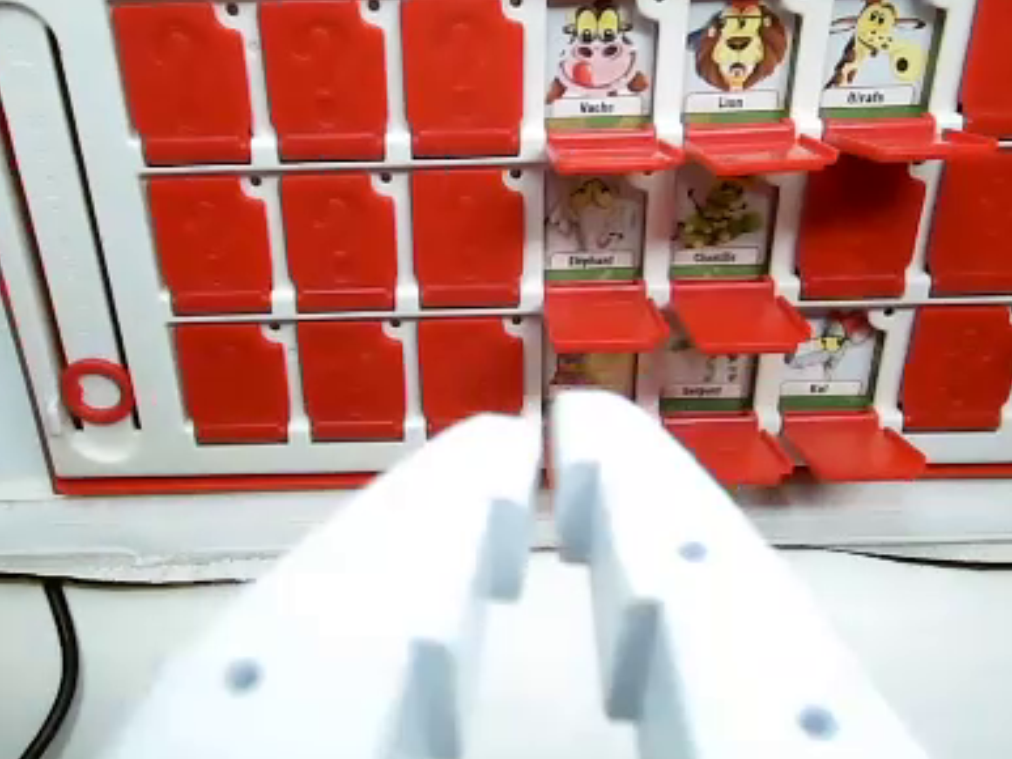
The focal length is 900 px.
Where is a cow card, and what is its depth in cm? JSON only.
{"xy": [597, 35], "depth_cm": 20.6}
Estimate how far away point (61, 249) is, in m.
0.223
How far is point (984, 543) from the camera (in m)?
0.253
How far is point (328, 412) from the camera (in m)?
0.242
